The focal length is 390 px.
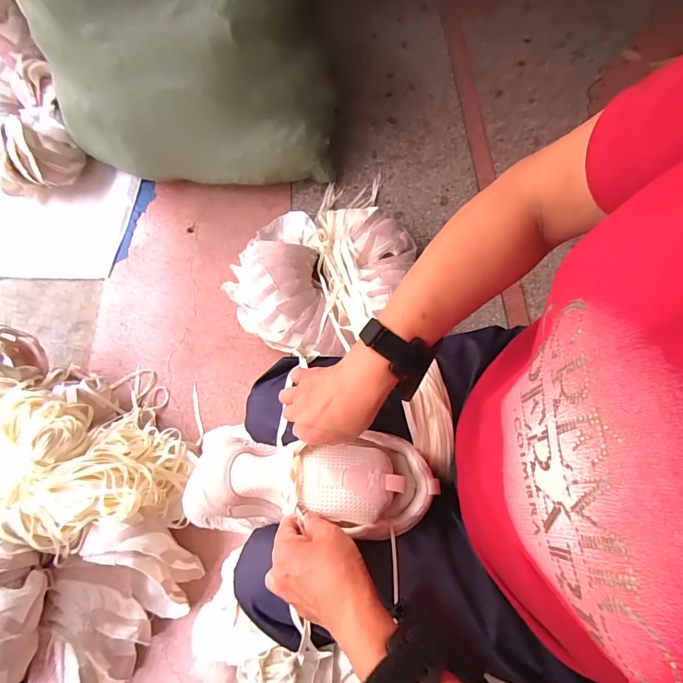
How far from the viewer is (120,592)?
0.731 meters

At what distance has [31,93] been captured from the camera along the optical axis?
1.120m

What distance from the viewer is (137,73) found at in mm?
857

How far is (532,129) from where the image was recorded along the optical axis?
117.6cm

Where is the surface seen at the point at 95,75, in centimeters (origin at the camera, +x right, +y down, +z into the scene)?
(-54.8, -59.1, 86.3)

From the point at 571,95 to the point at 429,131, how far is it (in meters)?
0.472

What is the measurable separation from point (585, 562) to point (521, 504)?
71 mm

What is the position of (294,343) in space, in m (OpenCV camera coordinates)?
(-0.102, 0.004, 0.848)

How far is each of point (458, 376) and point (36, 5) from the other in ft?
3.687

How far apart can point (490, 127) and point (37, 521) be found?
148.5 cm

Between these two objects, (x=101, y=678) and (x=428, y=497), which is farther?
(x=101, y=678)

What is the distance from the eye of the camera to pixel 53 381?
0.797 meters

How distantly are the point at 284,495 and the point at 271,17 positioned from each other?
0.954 meters

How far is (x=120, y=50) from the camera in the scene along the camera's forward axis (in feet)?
2.709

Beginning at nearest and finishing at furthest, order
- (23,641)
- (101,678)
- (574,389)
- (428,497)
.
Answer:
(574,389) → (428,497) → (23,641) → (101,678)

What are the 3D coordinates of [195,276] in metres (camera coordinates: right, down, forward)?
(-0.390, -0.173, 1.035)

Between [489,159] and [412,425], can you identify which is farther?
[489,159]

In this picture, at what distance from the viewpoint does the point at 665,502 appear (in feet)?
0.447

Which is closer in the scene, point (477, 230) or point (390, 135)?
point (477, 230)

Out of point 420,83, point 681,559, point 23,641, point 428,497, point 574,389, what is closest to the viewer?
point 681,559

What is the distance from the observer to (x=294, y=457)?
410mm

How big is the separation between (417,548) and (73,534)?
0.610 metres

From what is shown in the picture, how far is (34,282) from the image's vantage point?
1.071 m
